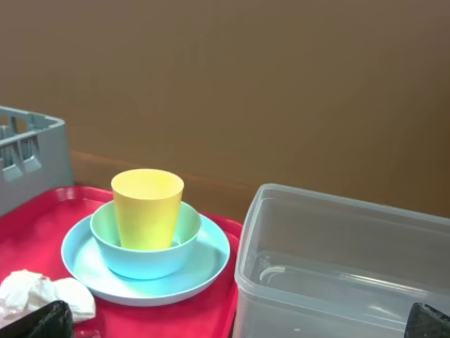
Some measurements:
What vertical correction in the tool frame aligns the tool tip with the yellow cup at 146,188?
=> Move the gripper 8.2 cm down.
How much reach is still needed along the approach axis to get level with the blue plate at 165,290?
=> The blue plate at 165,290 is 20.3 cm ahead.
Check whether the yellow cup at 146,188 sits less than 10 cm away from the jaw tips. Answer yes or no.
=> no
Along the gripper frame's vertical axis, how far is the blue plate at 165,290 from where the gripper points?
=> It's 16.3 cm down in the gripper's frame.
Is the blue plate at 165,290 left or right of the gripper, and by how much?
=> My estimate is 7.6 cm left.
